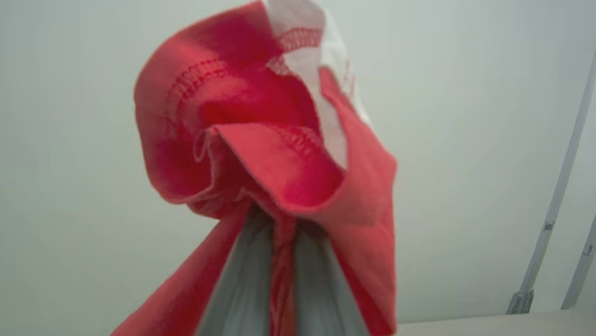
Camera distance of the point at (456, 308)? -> 94.7cm.
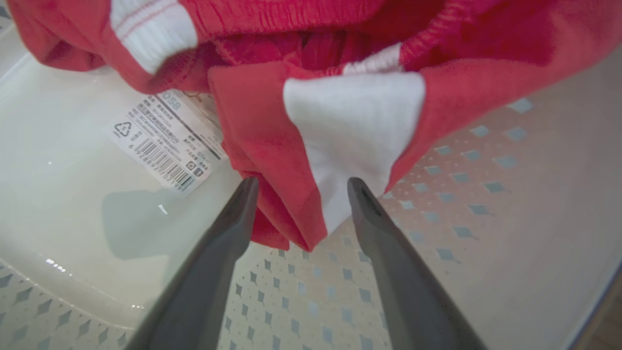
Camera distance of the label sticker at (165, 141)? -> 15.7cm.
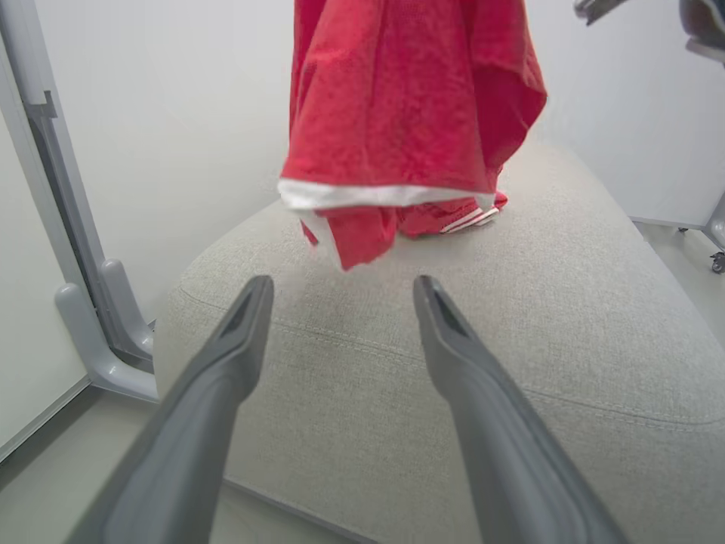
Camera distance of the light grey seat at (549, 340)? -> 29.2cm.
